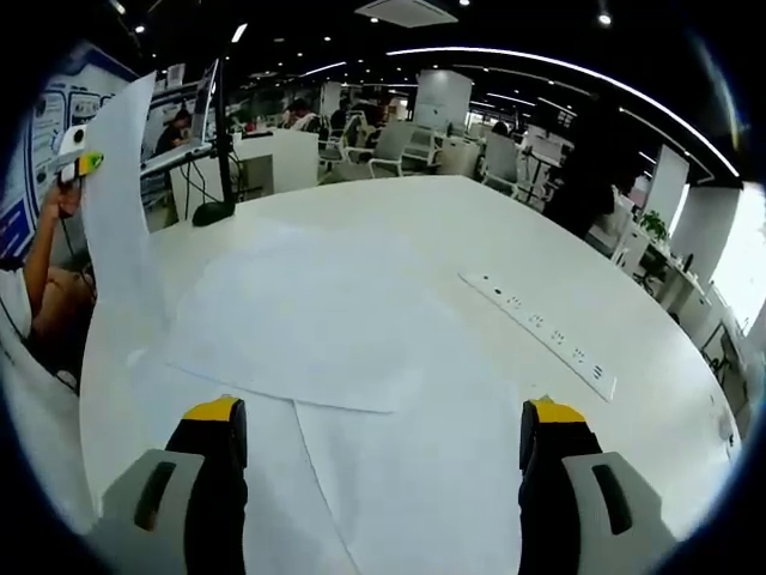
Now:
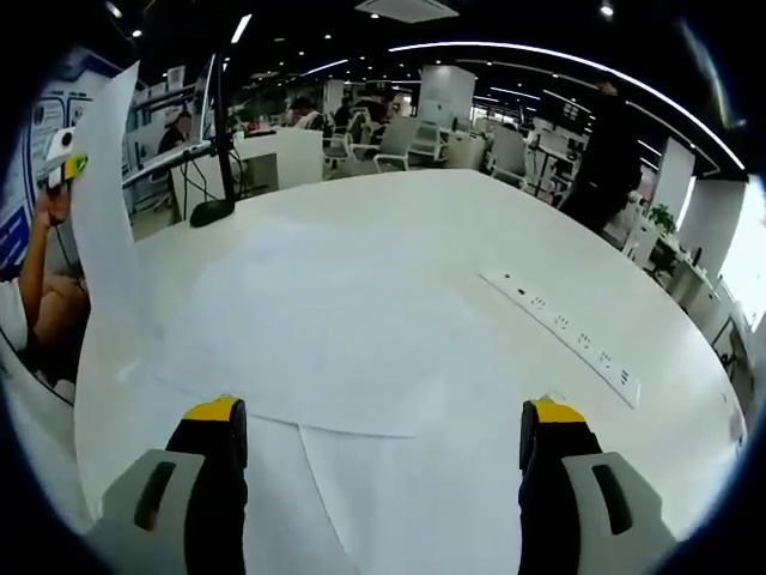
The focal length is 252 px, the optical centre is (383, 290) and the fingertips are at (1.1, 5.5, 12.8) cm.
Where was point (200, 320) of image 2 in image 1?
[204, 311]
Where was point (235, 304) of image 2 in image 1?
[236, 298]
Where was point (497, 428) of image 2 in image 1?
[474, 413]
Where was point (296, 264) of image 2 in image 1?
[292, 263]
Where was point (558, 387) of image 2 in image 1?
[532, 380]
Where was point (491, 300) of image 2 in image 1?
[471, 299]
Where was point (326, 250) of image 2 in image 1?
[320, 251]
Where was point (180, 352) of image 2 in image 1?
[184, 339]
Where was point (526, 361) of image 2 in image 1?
[500, 354]
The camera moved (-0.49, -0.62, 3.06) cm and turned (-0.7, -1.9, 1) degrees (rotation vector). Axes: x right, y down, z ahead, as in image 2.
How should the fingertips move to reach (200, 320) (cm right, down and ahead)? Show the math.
In image 1: (204, 311)
Lens distortion: noticeable, but triangulation still works here
Corrected for the turn = (204, 311) rotated by (0.7, 1.9, -1) degrees = (217, 310)
Parallax in x = 217 − 200 = 17 px
Pixels from centre = 217 − 383 = -166 px
Depth = (focal length × move right − pixels from centre × move ahead) / parallax = (252 × (-0.49) − (-166) × 3.06) / 17 = (-123.48 − (-507.96)) / 17 = 384.48 / 17 = 22.6 cm
Right of the camera ≈ -20.4 cm
Down from the camera ≈ 3.3 cm
From the fingertips = (right, down, depth) − fingertips = (-20.4, 3.3, 22.6) − (1.1, 5.5, 12.8) = (-21.5, -2.2, 9.8) cm
Would the fingertips close on that exact spot? no
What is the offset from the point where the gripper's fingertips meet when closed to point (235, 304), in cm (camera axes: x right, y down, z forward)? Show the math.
In image 1: (236, 298)
Lens distortion: noticeable, but triangulation still works here
Corrected for the turn = (236, 298) rotated by (0.7, 1.9, -1) degrees = (247, 297)
Parallax in x = 247 − 235 = 12 px
Pixels from centre = 247 − 383 = -136 px
Depth = (focal length × move right − pixels from centre × move ahead) / parallax = (252 × (-0.49) − (-136) × 3.06) / 12 = (-123.48 − (-416.16)) / 12 = 292.68 / 12 = 24.4 cm
Right of the camera ≈ -16.4 cm
Down from the camera ≈ 1.6 cm
From the fingertips = (right, down, depth) − fingertips = (-16.4, 1.6, 24.4) − (1.1, 5.5, 12.8) = (-17.5, -3.9, 11.6) cm
Would the fingertips close on that exact spot? no
